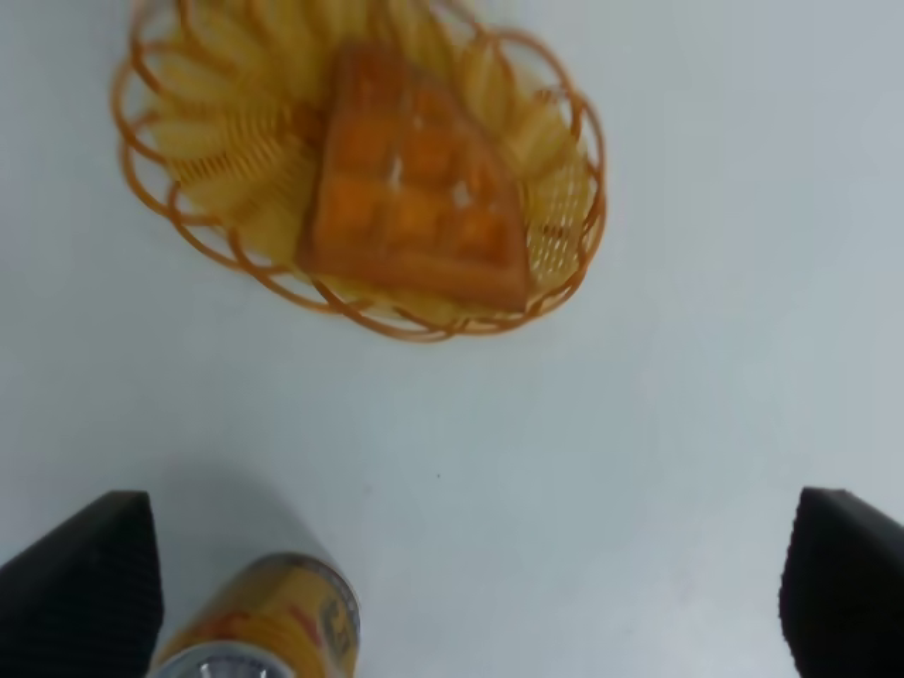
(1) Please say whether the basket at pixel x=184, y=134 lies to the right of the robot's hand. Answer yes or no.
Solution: no
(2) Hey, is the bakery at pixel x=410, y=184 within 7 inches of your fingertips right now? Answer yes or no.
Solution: no
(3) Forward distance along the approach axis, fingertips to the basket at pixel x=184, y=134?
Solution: 0.252 meters
